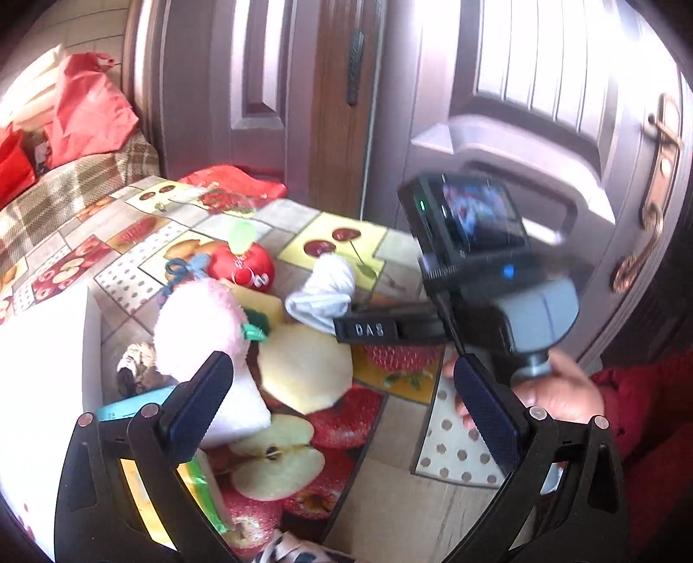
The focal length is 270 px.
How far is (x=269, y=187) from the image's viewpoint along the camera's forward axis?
67.9cm

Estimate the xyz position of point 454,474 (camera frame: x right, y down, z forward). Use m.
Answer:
(0.076, 0.130, 0.137)

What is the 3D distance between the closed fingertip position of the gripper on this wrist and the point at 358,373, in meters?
0.08

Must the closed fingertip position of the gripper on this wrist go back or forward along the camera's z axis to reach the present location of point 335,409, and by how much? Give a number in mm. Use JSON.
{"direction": "forward", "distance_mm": 44}

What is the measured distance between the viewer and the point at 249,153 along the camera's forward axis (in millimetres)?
686

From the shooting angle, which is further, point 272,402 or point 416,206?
point 272,402

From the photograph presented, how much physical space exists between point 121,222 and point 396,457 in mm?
527

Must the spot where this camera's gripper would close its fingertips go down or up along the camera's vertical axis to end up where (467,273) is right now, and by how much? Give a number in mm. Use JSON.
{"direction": "up", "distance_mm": 40}

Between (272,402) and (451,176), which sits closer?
(451,176)

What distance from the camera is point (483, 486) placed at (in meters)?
0.13

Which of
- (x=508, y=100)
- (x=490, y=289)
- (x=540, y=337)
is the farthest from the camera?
(x=508, y=100)

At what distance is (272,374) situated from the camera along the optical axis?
166 mm

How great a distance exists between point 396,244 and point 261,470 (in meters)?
0.29

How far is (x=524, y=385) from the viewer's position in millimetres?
109

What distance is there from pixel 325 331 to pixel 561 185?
558 mm

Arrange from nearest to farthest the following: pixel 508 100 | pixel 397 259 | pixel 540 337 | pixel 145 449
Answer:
pixel 145 449, pixel 540 337, pixel 397 259, pixel 508 100

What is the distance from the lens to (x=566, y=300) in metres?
0.10

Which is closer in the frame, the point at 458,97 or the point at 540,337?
the point at 540,337

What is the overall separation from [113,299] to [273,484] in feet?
0.86

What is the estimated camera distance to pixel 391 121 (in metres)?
0.48

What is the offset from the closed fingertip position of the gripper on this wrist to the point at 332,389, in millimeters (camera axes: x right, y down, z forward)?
(-6, 35, 35)

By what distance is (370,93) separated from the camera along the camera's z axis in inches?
14.30

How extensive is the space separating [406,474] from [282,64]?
2.581 feet

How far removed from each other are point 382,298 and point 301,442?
0.519 feet

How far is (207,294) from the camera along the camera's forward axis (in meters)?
0.13

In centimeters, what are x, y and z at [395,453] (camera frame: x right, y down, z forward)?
(3.5, 11.4, 15.1)

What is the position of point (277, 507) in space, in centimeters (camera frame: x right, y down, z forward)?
(-4.0, 13.5, 11.5)
